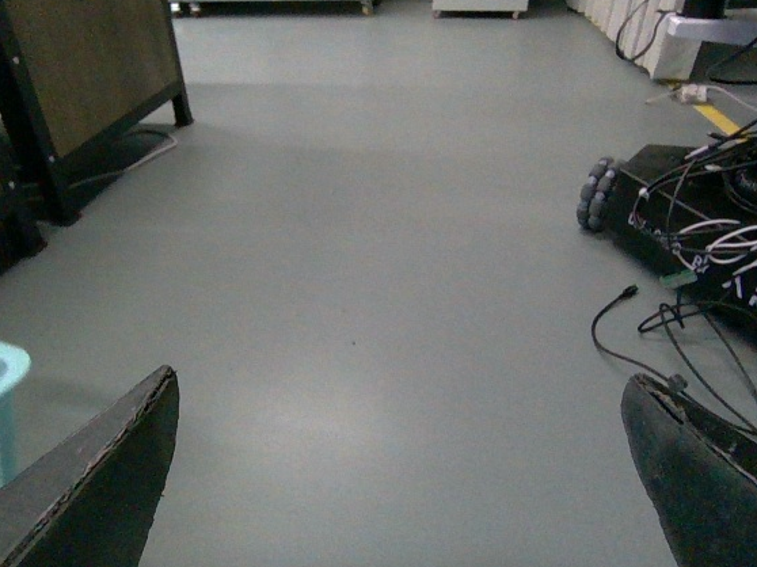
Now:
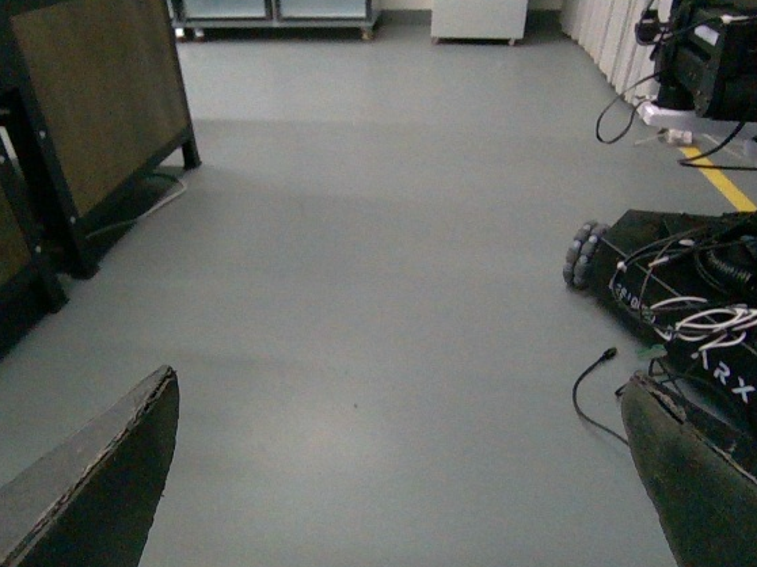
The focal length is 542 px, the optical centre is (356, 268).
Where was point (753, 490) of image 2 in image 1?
on the gripper
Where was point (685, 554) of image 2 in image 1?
on the gripper
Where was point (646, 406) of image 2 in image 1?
on the gripper
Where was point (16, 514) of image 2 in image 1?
on the gripper
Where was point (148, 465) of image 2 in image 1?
on the gripper
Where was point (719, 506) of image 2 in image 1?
on the gripper
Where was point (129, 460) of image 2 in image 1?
on the gripper
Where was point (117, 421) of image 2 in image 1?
on the gripper
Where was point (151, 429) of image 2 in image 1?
on the gripper
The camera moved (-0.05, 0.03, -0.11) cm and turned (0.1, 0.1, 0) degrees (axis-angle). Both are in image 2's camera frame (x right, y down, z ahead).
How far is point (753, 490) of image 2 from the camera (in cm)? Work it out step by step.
Match in image 1: it moves with the camera, so can't triangulate
Estimated depth ≈ 7.0 cm
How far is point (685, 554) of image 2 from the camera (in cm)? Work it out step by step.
Match in image 1: it moves with the camera, so can't triangulate
Estimated depth ≈ 8.3 cm
